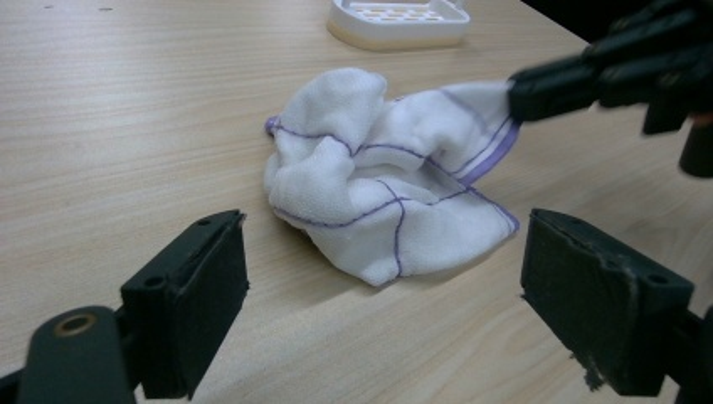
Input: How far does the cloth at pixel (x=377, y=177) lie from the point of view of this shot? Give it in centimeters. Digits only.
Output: 17.0
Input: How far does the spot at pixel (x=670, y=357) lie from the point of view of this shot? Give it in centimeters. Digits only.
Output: 6.2
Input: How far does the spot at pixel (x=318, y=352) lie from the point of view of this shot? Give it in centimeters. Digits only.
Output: 14.2
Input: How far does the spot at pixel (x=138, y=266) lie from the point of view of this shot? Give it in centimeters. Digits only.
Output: 14.5
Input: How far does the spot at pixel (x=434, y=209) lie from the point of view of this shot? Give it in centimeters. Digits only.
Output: 17.8
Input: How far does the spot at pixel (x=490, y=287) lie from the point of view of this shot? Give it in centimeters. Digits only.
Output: 18.7
